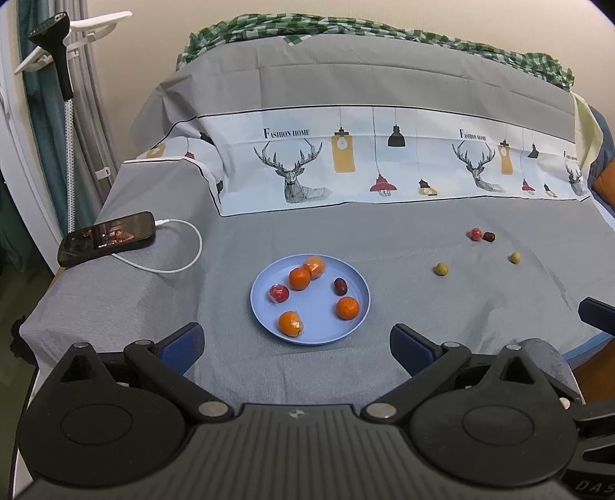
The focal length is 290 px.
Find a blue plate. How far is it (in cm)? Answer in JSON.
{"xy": [358, 287], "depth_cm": 48.8}
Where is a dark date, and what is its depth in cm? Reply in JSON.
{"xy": [488, 237], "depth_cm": 58.3}
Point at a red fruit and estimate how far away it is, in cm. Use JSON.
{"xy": [278, 293], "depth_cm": 46.6}
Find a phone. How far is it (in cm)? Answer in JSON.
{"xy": [108, 239], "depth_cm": 34.4}
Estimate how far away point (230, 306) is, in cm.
47.5
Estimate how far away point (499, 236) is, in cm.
59.4
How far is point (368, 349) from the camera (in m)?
0.403
